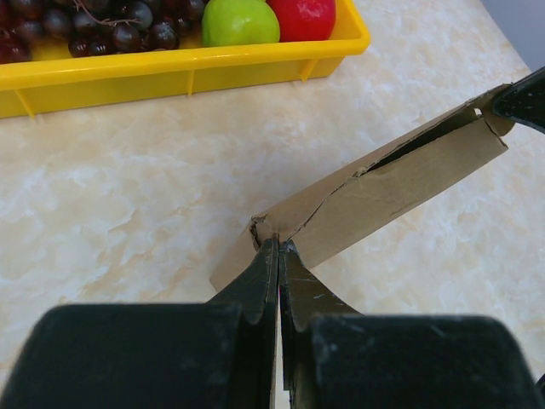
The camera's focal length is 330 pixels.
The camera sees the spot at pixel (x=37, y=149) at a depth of 0.258 m.
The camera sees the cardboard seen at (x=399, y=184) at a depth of 0.183 m.
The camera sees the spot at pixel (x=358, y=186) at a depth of 0.172 m.
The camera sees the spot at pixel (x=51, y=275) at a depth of 0.233 m.
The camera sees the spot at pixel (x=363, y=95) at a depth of 0.393 m.
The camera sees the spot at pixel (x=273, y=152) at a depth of 0.326 m.
